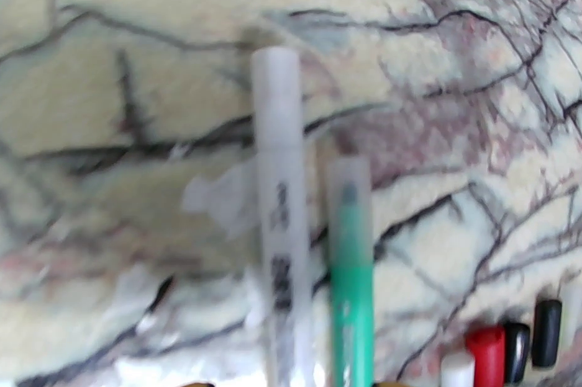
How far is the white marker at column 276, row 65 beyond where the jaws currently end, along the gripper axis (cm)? 6.4
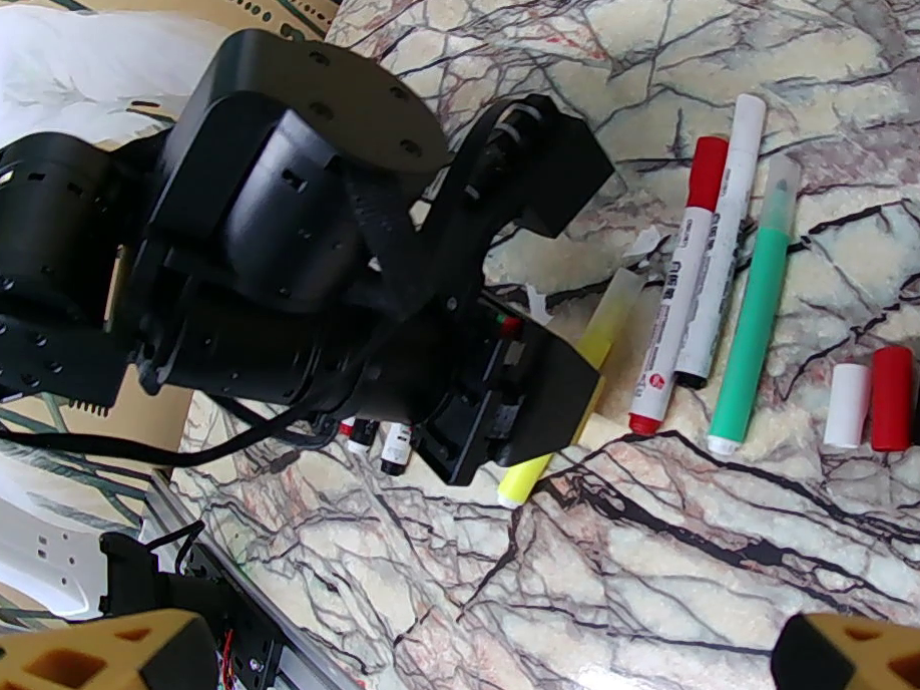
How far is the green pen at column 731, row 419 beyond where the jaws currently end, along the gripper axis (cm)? 14.8
